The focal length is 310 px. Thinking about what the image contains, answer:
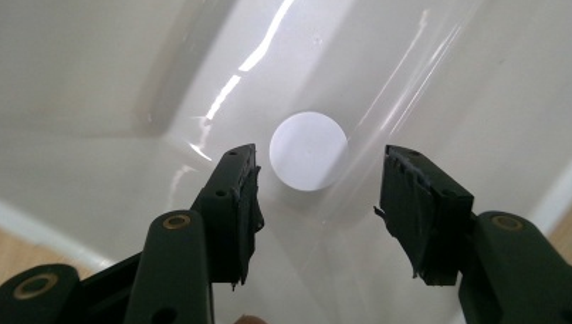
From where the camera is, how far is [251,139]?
211 mm

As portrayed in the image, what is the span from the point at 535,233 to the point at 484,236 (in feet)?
0.04

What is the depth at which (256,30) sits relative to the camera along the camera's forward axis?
0.20 m

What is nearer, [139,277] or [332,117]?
[139,277]

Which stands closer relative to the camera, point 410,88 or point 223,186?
point 223,186

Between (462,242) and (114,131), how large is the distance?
0.18m

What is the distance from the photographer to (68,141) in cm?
14.3

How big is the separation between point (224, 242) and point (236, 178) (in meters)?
0.02

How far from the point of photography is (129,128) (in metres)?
0.19

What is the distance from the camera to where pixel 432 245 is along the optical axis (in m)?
0.08

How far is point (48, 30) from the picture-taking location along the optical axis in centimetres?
12.5

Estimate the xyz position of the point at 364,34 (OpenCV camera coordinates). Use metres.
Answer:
(0.050, -0.082, 0.197)

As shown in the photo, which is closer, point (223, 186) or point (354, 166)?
point (223, 186)

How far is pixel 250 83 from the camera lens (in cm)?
20.5

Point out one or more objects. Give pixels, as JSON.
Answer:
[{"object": "small white disc", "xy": [308, 149]}]

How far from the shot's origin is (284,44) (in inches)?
7.87

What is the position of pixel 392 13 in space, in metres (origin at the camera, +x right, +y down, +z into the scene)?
(0.068, -0.094, 0.195)

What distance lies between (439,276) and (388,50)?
16.0 centimetres
